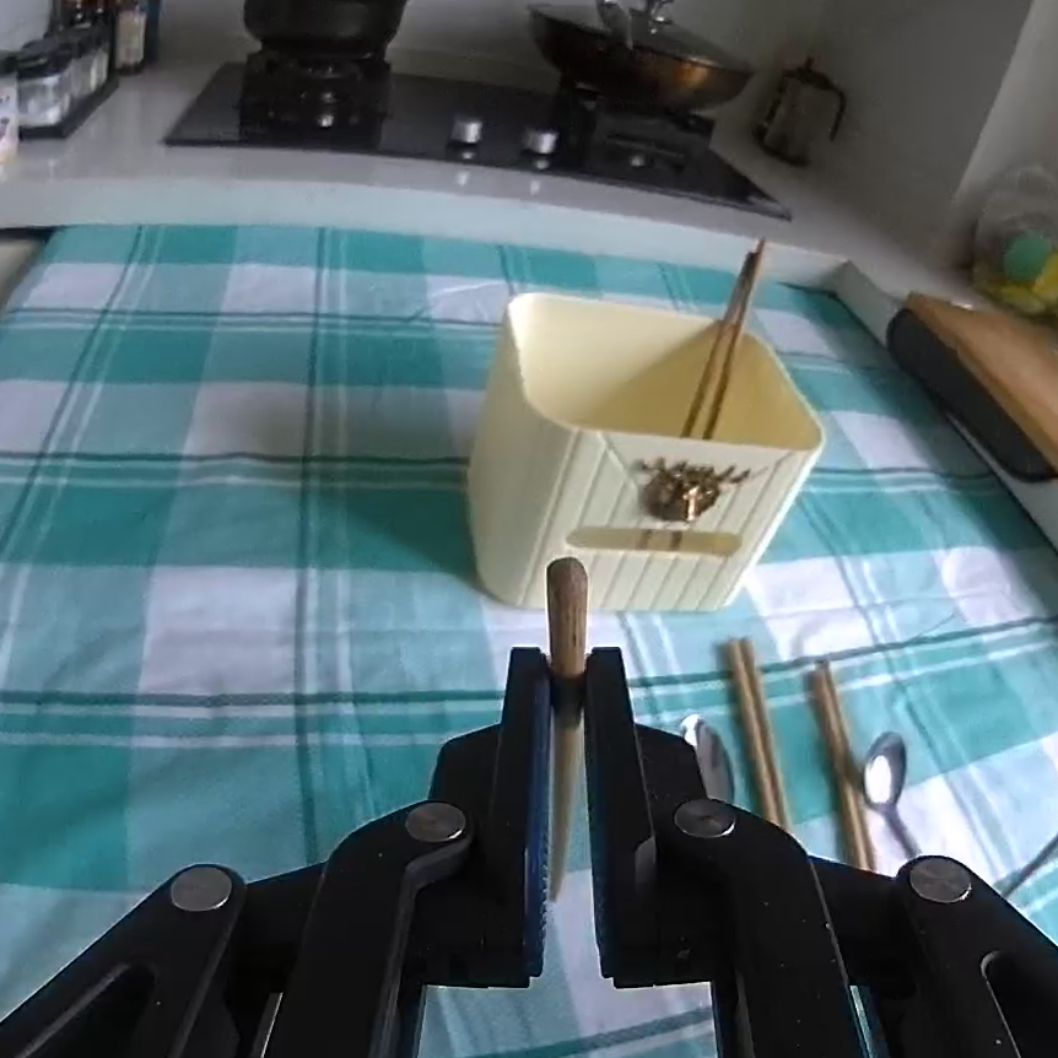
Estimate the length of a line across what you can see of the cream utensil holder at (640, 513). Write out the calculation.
Actual size: about 18.0 cm
Edge pixels: (637, 611), (656, 306)
Apparent size = sqrt((656 - 637)^2 + (611 - 306)^2) = 306 px
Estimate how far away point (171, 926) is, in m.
0.05
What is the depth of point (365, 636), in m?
0.37
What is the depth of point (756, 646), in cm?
42.9
